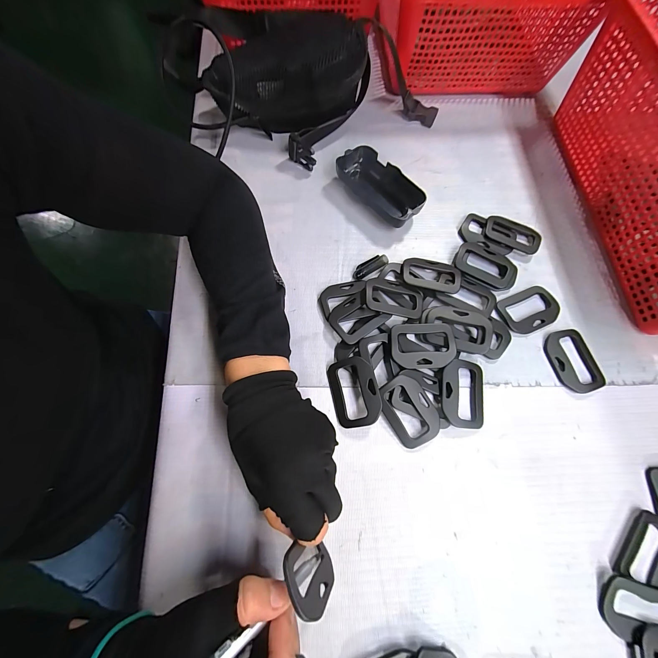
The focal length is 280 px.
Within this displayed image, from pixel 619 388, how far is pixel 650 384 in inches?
1.26

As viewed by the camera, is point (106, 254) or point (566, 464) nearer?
point (566, 464)

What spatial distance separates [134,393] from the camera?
0.324 m

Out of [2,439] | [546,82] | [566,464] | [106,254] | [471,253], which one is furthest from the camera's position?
[106,254]

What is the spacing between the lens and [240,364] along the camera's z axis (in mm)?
217

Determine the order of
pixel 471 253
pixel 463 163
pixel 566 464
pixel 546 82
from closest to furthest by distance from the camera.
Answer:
pixel 566 464 → pixel 471 253 → pixel 463 163 → pixel 546 82

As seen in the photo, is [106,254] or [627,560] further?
[106,254]

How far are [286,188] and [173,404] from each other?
0.879 ft

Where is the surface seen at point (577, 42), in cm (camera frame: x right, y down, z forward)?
(31.3, -36.0, 35.3)

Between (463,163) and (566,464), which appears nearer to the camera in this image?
(566,464)

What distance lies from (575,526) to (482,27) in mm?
523

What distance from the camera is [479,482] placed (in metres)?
0.243

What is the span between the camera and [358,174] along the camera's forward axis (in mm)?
344

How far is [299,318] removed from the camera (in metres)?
0.285

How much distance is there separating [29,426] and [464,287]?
0.379 meters

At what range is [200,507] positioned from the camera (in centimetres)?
23.1

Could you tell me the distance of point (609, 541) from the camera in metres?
0.230

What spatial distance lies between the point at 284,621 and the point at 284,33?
0.544 m

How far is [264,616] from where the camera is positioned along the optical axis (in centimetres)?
16.5

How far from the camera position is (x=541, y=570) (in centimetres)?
22.4

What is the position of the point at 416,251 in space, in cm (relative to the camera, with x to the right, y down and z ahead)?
(9.9, -8.8, 31.8)

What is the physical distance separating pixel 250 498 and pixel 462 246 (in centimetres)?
32.7

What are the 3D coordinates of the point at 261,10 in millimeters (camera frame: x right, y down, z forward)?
(-80, -377, 332)
